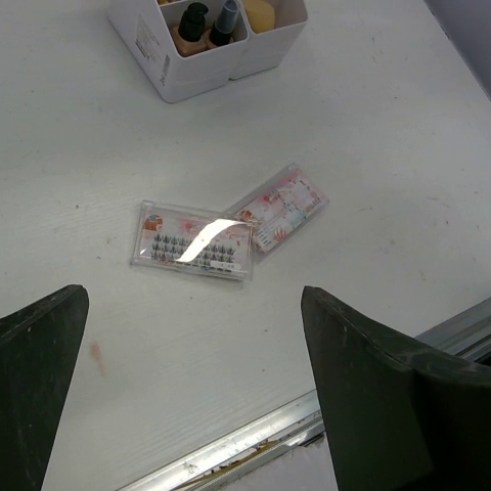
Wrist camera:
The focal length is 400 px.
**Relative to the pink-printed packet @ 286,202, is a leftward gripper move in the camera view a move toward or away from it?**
away from

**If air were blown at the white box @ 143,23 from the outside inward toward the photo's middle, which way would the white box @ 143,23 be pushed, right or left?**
right

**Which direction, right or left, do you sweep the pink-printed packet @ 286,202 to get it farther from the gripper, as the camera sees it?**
right

